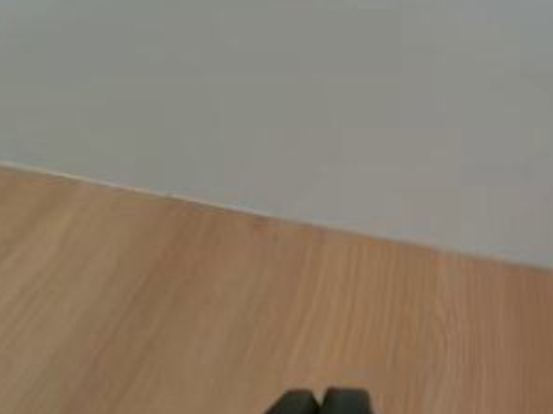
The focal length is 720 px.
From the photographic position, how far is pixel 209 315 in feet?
1.451

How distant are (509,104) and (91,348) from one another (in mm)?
288

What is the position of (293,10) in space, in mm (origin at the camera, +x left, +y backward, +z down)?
(-11, -446, -120)

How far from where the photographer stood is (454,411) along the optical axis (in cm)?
38.6

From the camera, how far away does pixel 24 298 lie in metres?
0.446

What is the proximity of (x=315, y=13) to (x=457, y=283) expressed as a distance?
0.660ft

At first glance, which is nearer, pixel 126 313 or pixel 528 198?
pixel 126 313

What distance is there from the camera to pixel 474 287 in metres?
0.477

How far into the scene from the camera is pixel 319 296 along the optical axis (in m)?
0.462

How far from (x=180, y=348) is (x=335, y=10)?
0.721ft

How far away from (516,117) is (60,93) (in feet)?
1.010

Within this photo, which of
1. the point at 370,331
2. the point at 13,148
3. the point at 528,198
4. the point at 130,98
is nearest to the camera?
the point at 370,331

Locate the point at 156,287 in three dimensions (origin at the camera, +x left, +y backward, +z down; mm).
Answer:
(72, -461, 50)

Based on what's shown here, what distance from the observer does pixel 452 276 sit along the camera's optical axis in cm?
48.6

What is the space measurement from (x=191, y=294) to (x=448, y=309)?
0.163m

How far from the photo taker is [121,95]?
1.671 feet

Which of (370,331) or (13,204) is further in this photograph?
(13,204)

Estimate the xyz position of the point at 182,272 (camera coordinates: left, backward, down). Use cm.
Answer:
(5.8, -47.5, 4.2)

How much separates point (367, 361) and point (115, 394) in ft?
0.450

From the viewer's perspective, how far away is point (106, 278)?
466 millimetres

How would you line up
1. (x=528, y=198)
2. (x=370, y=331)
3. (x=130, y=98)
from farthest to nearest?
(x=130, y=98) > (x=528, y=198) > (x=370, y=331)

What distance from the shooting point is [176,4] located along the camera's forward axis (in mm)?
464

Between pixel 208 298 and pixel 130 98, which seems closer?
pixel 208 298
